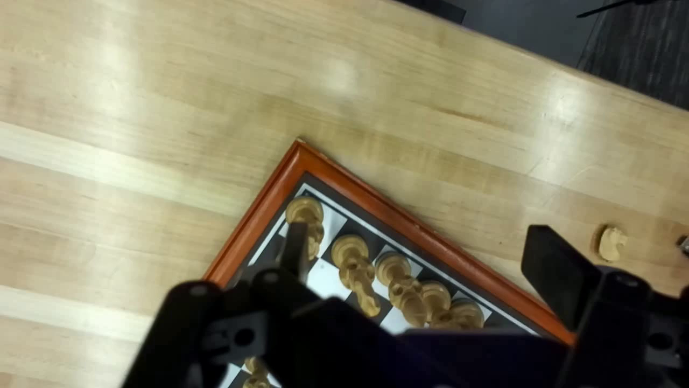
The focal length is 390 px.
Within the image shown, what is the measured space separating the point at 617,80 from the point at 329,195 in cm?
153.9

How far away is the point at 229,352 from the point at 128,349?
29.3 cm

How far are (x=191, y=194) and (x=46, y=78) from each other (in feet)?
0.43

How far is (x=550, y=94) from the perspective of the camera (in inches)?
13.28

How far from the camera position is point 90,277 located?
12.82 inches

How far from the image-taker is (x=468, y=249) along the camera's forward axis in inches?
14.07

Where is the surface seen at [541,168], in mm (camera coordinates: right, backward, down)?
(172, -349, -24)

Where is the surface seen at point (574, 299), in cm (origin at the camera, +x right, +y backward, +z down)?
(7.3, -12.7, 3.4)

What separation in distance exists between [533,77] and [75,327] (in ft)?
1.44

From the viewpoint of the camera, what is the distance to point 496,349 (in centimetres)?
8.9

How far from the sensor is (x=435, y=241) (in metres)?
0.34

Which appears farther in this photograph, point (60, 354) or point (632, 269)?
point (632, 269)

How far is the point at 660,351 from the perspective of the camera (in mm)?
113

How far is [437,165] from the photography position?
0.34m

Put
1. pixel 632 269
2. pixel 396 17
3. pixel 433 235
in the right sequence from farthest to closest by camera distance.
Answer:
pixel 632 269 > pixel 433 235 > pixel 396 17

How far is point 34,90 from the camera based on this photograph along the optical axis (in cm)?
29.2

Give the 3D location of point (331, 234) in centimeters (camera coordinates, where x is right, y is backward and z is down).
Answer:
(-1.2, -31.9, 3.2)

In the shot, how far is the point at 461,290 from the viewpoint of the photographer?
0.34m

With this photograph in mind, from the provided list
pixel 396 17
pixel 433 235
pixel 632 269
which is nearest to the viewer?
pixel 396 17

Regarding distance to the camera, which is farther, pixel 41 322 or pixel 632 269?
pixel 632 269

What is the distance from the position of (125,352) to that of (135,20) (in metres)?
0.27

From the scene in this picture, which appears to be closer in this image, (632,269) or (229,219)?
(229,219)

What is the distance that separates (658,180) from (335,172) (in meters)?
0.30
